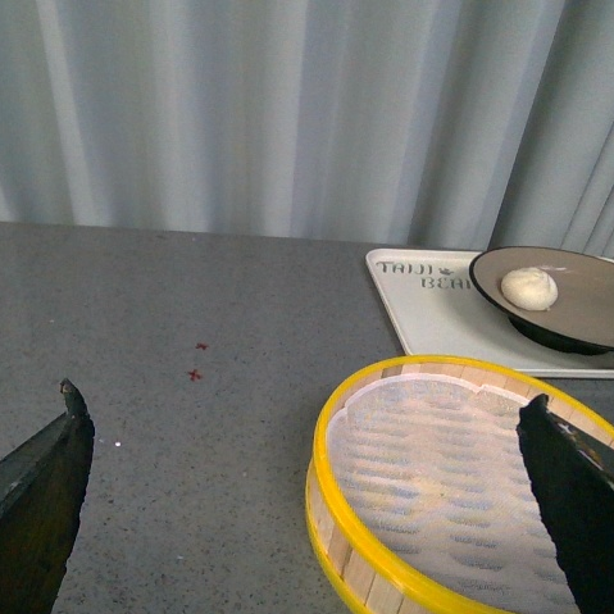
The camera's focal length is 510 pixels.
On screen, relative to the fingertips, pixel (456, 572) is lower.
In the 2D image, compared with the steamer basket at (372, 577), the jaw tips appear higher.
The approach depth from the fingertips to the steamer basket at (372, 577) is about 9 centimeters.
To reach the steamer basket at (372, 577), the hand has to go right.
